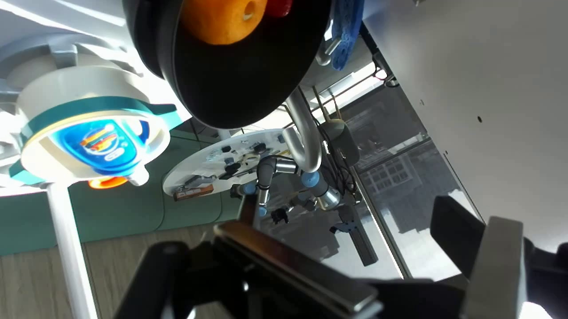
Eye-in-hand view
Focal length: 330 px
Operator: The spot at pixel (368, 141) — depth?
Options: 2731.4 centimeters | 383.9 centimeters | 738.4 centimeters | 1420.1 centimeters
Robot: 383.9 centimeters
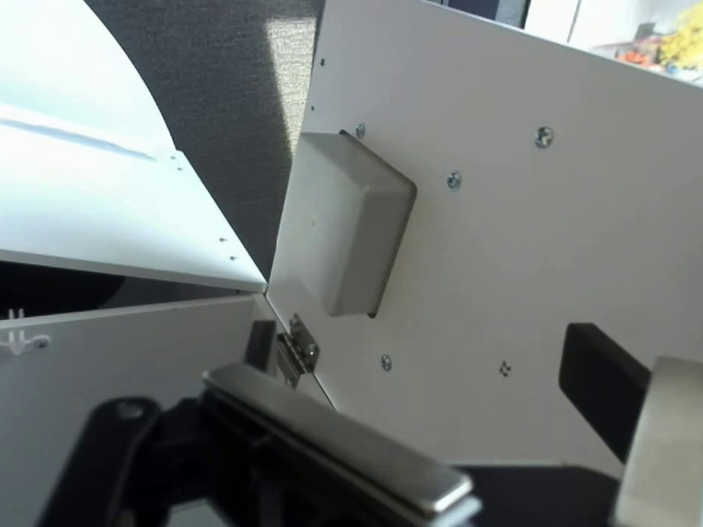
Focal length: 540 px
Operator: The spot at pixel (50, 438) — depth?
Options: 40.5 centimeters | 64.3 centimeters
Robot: 40.5 centimeters
